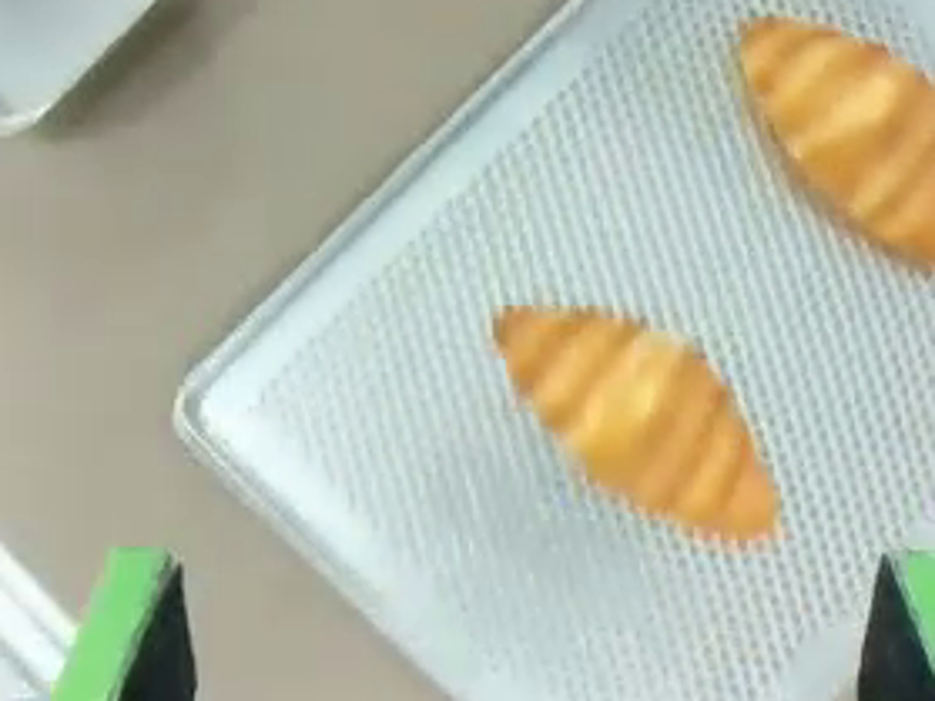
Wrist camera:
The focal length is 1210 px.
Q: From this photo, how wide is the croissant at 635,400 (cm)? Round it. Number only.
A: 7
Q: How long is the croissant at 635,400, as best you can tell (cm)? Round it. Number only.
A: 13
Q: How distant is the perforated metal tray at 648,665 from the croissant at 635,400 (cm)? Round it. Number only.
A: 13
